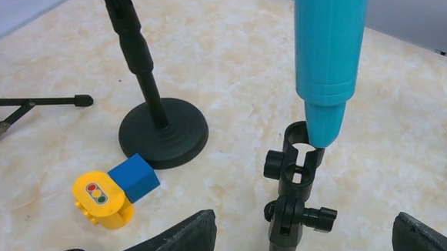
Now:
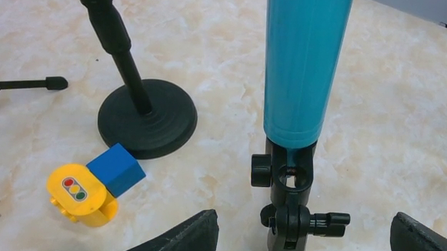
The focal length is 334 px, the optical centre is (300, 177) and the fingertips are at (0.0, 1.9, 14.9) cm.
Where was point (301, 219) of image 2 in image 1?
[296, 209]
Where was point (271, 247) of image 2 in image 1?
[272, 235]
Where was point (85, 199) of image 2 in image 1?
[106, 202]
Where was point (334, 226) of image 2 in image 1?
[323, 219]
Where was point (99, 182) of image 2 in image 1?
[119, 188]
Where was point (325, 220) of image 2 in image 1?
[317, 214]
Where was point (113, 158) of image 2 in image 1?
[132, 166]
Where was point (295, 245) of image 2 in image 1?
[289, 231]
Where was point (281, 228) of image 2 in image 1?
[278, 213]
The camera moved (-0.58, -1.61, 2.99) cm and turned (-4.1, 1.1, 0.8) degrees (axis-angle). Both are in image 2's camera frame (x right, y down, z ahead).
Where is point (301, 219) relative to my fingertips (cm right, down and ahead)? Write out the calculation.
Same point in image 1: (296, 209)
Lens distortion: small
Corrected for the turn = (296, 209) rotated by (4.1, -1.1, -0.8) degrees = (290, 185)
Parallax in y = 185 - 219 = -34 px
Pixels from centre = 185 - 177 = 8 px
Depth = (focal length × move down - pixels from centre × move ahead) / parallax = (334 × (-1.61) - 8 × 2.99) / (-34) = (-537.74 - 23.92) / (-34) = -561.66 / (-34) = 16.5 cm
Right of the camera = (x - centre x) × depth / focal length = (301 - 300) × 16.5 / 334 = 0.0 cm
Down from the camera = (y - centre y) × depth / focal length = (219 - 177) × 16.5 / 334 = 2.1 cm
From the fingertips = (right, down, depth) - fingertips = (0.0, 2.1, 16.5) - (0.0, 1.9, 14.9) = (0.0, 0.2, 1.6) cm
Between the fingers? maybe
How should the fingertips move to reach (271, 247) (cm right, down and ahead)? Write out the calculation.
Same point in image 1: (272, 235)
Lens distortion: small
Corrected for the turn = (272, 235) rotated by (4.1, -1.1, -0.8) degrees = (266, 211)
Parallax in y = 211 - 247 = -36 px
Pixels from centre = 211 - 177 = 34 px
Depth = (focal length × move down - pixels from centre × move ahead) / parallax = (334 × (-1.61) - 34 × 2.99) / (-36) = (-537.74 - 101.66) / (-36) = -639.4 / (-36) = 17.8 cm
Right of the camera = (x - centre x) × depth / focal length = (271 - 300) × 17.8 / 334 = -1.5 cm
Down from the camera = (y - centre y) × depth / focal length = (247 - 177) × 17.8 / 334 = 3.7 cm
From the fingertips = (right, down, depth) - fingertips = (-1.5, 3.7, 17.8) - (0.0, 1.9, 14.9) = (-1.5, 1.8, 2.9) cm
Between the fingers? no
